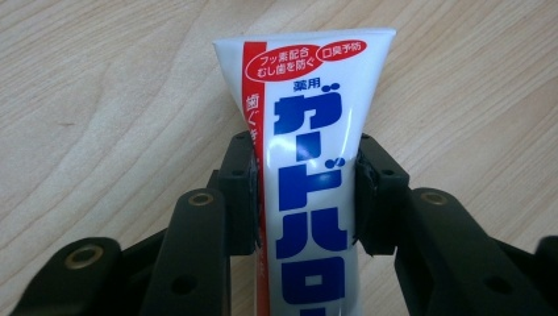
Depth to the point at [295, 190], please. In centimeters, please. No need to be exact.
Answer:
About 8 cm.
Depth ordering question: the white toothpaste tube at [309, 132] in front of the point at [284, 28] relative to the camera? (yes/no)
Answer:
Yes
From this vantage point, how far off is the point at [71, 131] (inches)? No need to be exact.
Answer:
Roughly 5 in.
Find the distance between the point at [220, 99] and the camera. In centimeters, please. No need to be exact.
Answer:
It's about 12 cm away.
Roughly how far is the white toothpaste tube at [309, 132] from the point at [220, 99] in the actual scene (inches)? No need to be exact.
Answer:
~2 in
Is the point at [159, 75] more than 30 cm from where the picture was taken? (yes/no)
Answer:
No
